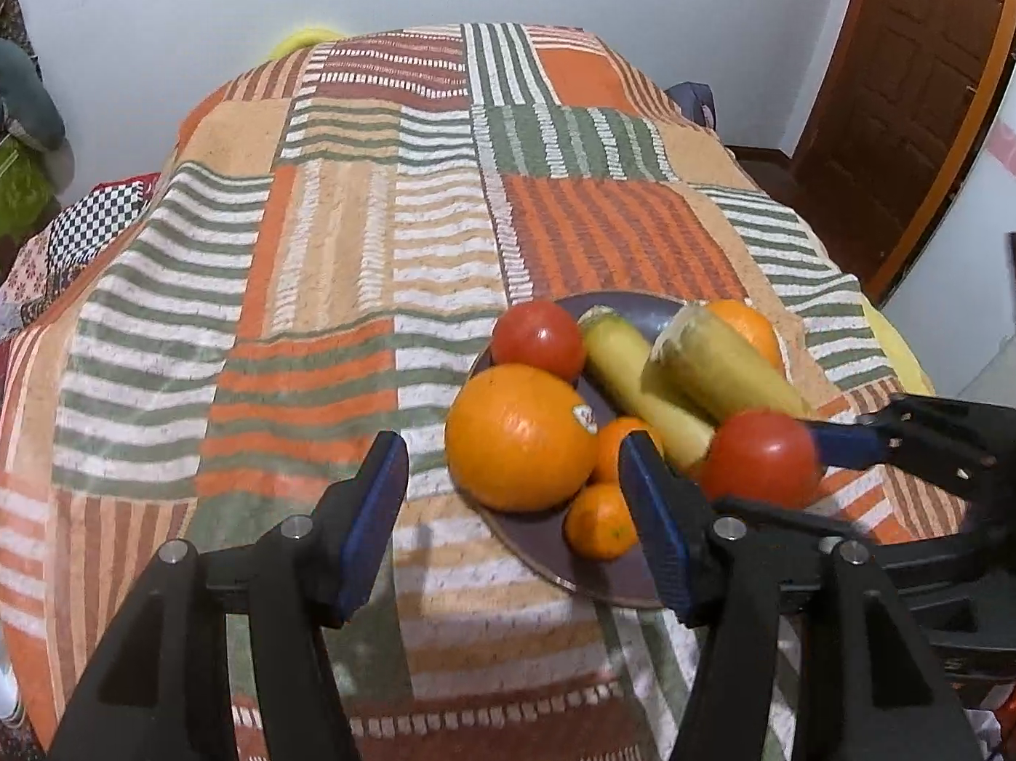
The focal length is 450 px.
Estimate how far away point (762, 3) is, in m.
1.231
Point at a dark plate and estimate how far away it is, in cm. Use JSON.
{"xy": [621, 581], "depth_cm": 17.0}
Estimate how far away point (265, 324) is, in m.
0.264
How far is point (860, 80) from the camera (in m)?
1.311
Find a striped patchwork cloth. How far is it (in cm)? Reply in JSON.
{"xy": [338, 232], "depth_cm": 31.8}
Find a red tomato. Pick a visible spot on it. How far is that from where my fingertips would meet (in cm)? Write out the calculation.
Where the fingertips would meet: pixel (515, 442), depth: about 13.1 cm
Red tomato: pixel (540, 334), depth: about 22.0 cm
Forward = object depth - fingertip depth = 22.0 - 13.1 = 8.9 cm
Right of the fingertips: about 1.2 cm
Down from the fingertips: about -3.1 cm
Straight-line distance = sqrt(forward^2 + right^2 + down^2) = sqrt(8.9^2 + 1.2^2 + (-3.1)^2) = 9.5 cm
